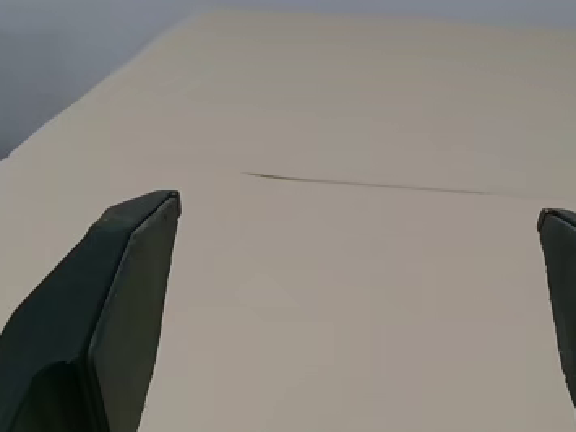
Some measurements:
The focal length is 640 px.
What's the camera depth reading for the surface at 313,67?
(A) 402 millimetres (B) 668 millimetres
(B)

Checking: how far is the surface at 127,299 from my camera right now?
(A) 23 millimetres (B) 96 millimetres (C) 47 millimetres
(B)

How far from the camera would you say the surface at 244,156 is?
(A) 470 millimetres (B) 219 millimetres (C) 1012 millimetres
(A)

